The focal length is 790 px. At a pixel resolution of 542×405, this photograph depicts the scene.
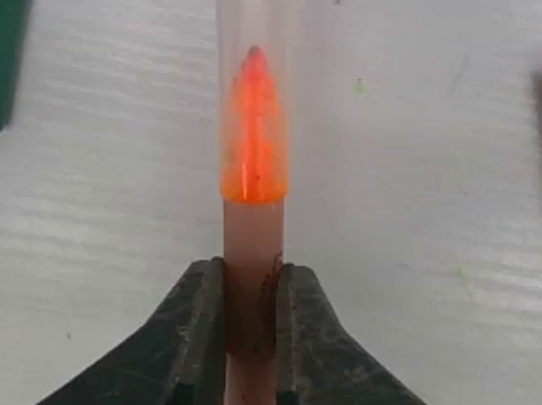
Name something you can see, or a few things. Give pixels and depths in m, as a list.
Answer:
- orange pen [250, 224]: 0.136 m

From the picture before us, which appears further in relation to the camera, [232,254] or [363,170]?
[363,170]

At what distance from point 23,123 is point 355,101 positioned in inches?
2.73

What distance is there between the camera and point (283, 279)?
0.437 ft

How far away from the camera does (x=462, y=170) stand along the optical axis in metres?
0.160

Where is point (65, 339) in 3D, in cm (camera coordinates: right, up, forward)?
(-4.6, -3.1, 17.9)

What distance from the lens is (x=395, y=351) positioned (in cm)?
17.3

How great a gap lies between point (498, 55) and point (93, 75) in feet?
0.267

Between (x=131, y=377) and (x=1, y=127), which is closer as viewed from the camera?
(x=131, y=377)

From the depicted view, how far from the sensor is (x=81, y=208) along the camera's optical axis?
170mm

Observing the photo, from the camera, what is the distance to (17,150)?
167mm

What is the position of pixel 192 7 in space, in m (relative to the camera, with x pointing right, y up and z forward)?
(-0.015, 0.039, 0.156)

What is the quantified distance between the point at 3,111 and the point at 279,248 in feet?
0.216

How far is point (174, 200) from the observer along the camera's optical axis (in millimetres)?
167

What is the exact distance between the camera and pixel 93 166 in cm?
16.7

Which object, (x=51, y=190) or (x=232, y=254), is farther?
(x=51, y=190)

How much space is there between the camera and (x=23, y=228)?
0.172 meters
